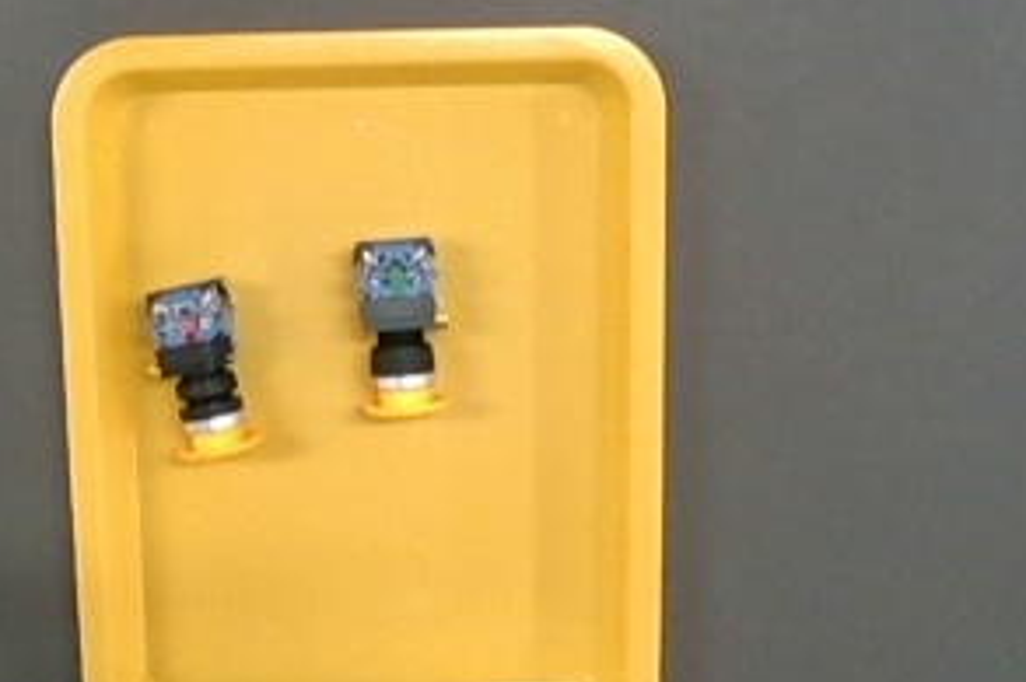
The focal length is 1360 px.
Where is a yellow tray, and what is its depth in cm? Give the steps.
Location: (418, 589)
Edges: (68, 395), (660, 395)
Size in pixels = 660 − 68 = 592 px
Real size ≈ 26.3 cm
Distance from the camera = focal length × real size / size in pixels = 1360 × 26.3 / 592 = 60.4 cm
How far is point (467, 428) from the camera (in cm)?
63.2
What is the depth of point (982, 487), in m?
0.628
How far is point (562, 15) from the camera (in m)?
0.605
